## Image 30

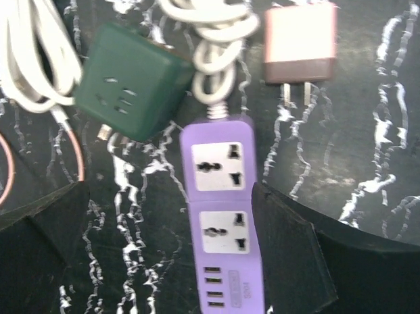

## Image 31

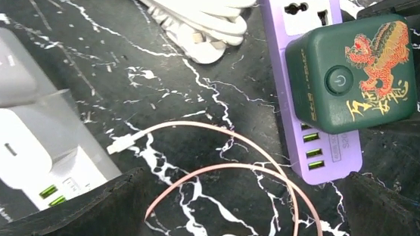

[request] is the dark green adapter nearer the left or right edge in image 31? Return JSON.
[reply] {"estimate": "right"}
